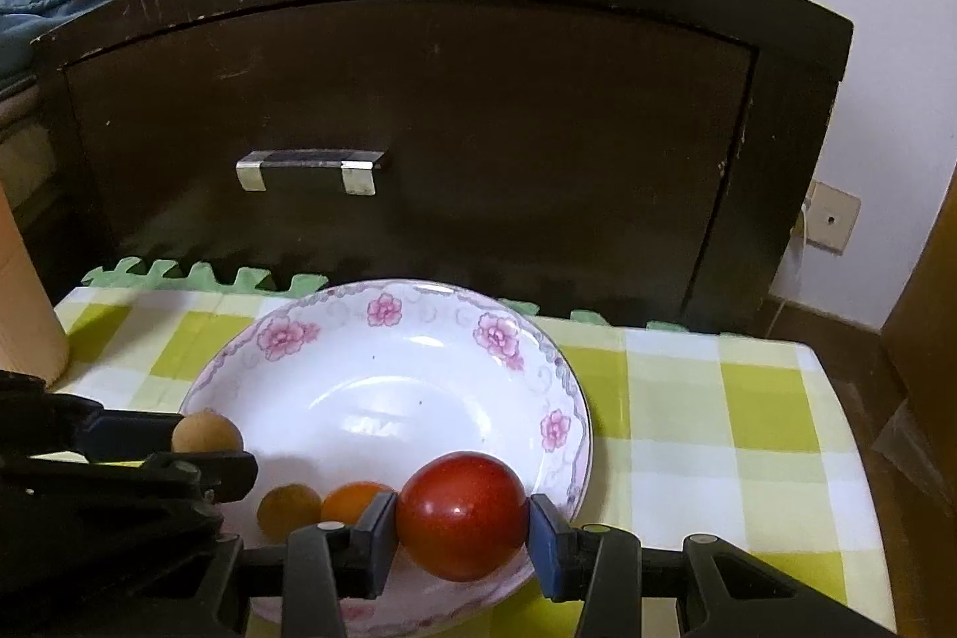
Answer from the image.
the small red tomato near (463, 508) grasp width ... 36 mm
lens-to-orange fruit near (346, 502) distance ... 174 mm
the small red tomato near (463, 508) / the orange fruit near (346, 502) distance ... 66 mm
